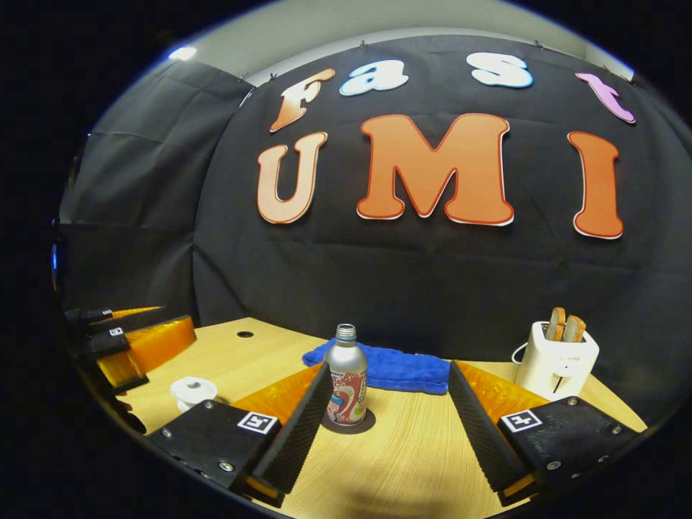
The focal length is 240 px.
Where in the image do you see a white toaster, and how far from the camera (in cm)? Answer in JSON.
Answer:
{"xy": [559, 360], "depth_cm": 18.9}

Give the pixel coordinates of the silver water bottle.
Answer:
(346, 378)

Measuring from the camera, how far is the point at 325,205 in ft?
1.92

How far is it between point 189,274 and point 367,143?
0.85 metres

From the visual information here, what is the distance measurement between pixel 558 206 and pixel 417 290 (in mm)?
384

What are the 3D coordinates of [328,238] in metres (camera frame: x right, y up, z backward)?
(-0.046, 0.059, -0.588)

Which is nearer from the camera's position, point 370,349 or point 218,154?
point 370,349

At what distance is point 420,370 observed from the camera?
41.4 cm

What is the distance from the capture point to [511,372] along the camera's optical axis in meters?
0.37

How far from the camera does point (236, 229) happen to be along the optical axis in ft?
2.50

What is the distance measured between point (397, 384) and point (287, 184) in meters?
0.67

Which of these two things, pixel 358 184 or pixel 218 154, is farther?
pixel 218 154

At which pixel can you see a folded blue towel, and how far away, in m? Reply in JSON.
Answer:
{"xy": [386, 367], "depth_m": 0.436}

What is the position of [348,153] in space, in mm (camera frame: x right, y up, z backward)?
(-4, 313, -544)

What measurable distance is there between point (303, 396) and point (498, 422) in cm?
9.1

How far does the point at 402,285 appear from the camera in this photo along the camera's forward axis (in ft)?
1.67

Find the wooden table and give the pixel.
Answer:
(400, 461)

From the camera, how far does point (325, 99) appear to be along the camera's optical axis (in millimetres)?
617

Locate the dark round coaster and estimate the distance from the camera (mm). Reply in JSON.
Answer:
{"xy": [365, 424], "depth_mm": 271}

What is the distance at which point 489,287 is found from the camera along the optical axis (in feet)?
1.34

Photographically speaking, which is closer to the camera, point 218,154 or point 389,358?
point 389,358

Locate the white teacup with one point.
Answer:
[192, 391]

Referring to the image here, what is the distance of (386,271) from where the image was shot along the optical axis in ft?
1.72
